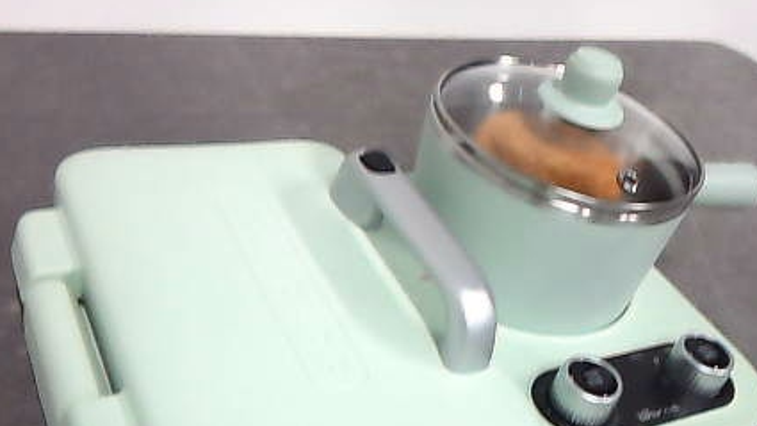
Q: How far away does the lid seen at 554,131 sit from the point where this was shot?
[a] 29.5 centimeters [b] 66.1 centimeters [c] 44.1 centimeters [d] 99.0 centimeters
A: c
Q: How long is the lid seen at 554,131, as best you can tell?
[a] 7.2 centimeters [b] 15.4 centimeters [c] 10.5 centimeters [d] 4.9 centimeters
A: b
